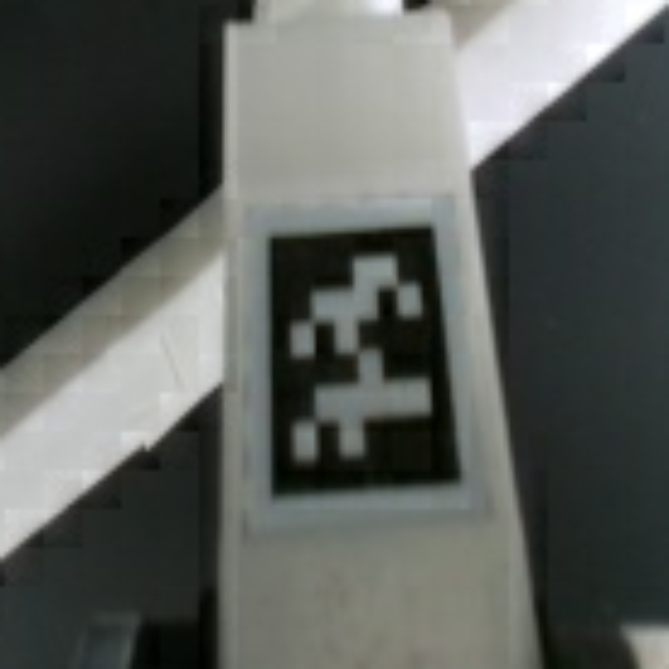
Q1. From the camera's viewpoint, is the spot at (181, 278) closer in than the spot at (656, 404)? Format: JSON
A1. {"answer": true}

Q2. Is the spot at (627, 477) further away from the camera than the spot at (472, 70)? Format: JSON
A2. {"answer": true}

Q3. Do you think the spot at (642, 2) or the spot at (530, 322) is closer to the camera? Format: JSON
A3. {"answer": "spot at (642, 2)"}

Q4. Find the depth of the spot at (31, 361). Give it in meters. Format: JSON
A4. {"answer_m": 0.234}

